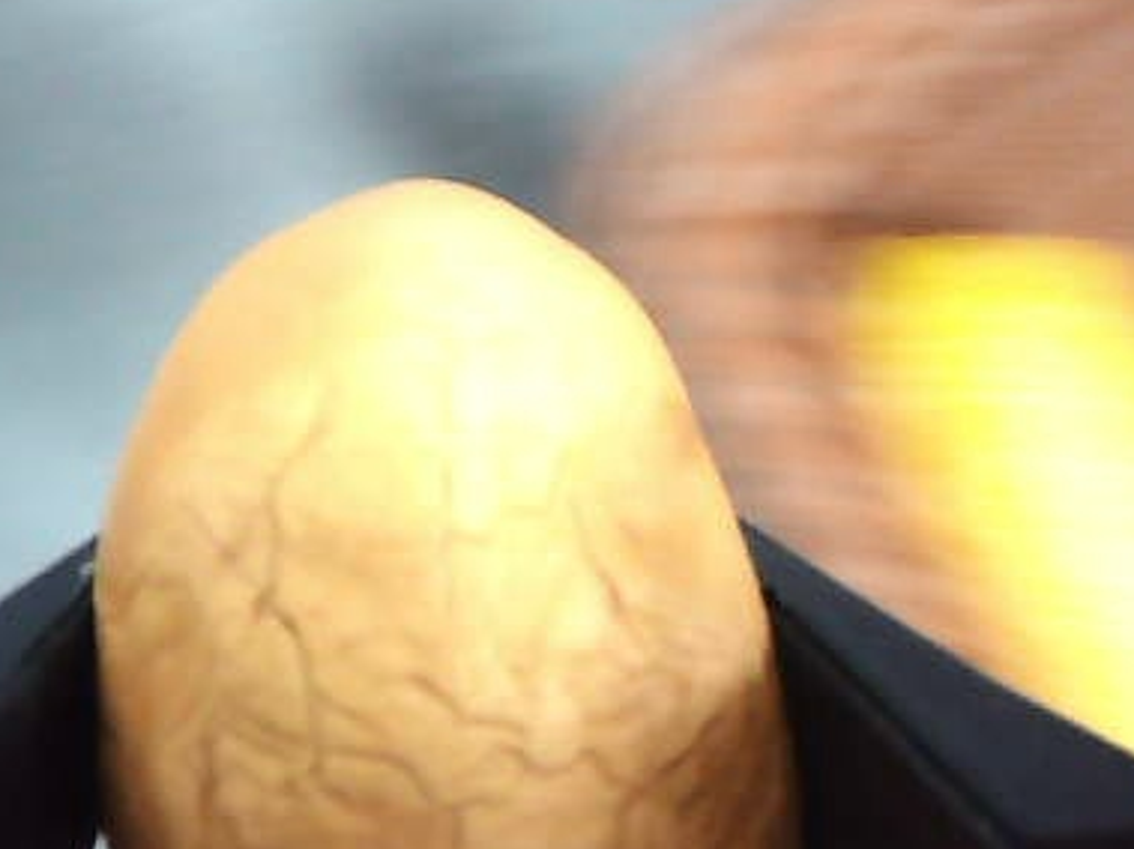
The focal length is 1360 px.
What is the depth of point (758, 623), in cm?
13.3
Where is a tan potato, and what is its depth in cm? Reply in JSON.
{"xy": [447, 745], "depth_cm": 10.8}
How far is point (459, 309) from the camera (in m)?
0.124
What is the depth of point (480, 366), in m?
0.120
